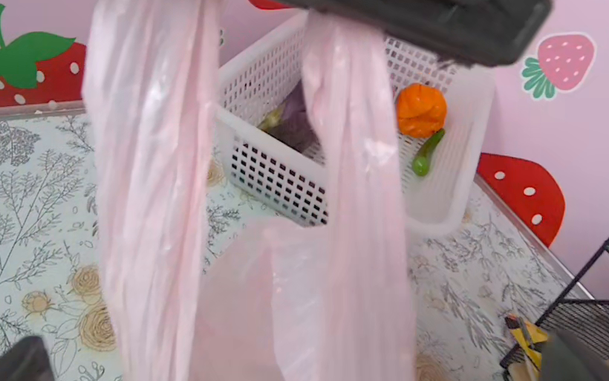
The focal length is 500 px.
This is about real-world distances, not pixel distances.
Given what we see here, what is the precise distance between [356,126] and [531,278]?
0.552 m

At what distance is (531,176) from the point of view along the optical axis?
25.54 inches

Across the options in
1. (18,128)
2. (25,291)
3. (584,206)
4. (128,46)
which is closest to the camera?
(128,46)

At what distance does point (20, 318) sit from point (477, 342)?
1.272ft

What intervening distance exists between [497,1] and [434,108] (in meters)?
0.580

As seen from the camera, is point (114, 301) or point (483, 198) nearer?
point (114, 301)

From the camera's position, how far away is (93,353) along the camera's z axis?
39.4cm

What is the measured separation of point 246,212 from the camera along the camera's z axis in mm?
521

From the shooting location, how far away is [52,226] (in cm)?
44.9

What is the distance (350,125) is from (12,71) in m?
0.586

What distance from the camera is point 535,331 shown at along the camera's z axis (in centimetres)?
42.3

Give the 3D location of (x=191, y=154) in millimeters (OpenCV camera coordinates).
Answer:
(-20, -7, 90)

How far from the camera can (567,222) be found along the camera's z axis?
0.624 meters

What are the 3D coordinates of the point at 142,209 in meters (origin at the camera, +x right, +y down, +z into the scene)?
(-0.029, 0.002, 0.091)

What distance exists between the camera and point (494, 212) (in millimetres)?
637

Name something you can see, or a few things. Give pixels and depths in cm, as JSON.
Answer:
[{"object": "white basket", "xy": [269, 178], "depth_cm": 49.8}]

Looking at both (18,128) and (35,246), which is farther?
(18,128)

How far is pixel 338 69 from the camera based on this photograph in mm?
86
